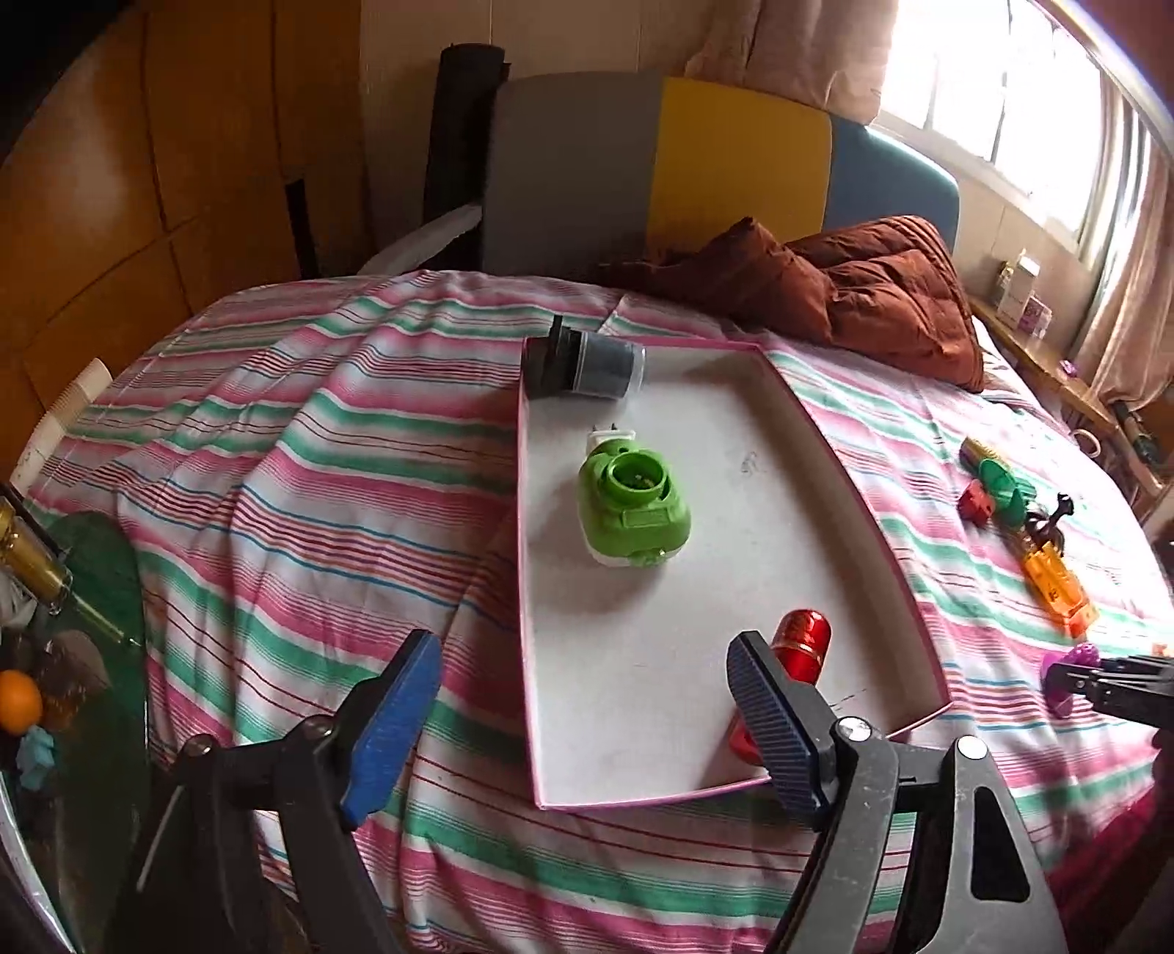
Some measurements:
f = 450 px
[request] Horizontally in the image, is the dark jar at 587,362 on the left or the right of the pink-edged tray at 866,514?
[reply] left
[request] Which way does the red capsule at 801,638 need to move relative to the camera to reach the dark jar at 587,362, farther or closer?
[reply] farther
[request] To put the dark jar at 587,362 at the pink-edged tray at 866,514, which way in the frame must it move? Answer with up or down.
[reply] down
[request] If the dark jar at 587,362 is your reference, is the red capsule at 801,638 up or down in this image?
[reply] down
